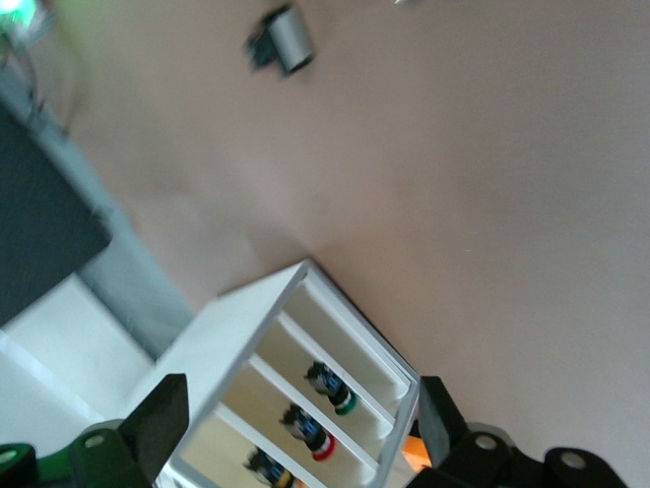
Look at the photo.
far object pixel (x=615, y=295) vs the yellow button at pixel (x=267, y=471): yellow button at pixel (x=267, y=471)
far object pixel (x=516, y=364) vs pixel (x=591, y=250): pixel (x=516, y=364)
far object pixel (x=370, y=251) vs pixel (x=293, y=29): pixel (x=370, y=251)
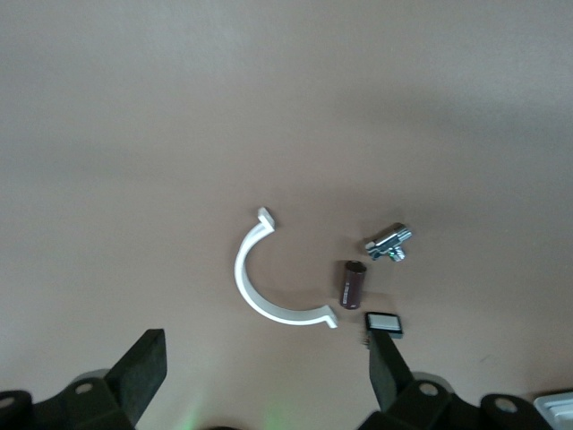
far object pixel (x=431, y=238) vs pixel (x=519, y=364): pixel (x=519, y=364)
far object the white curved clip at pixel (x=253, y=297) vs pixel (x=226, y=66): white curved clip at pixel (x=253, y=297)
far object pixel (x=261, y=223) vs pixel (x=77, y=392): pixel (x=261, y=223)
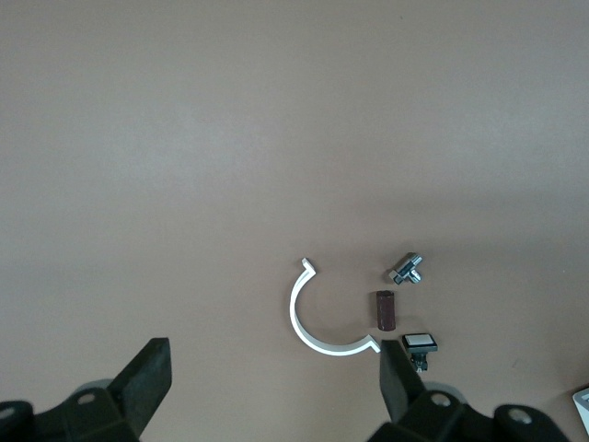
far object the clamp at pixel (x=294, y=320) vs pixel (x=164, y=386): clamp at pixel (x=294, y=320)
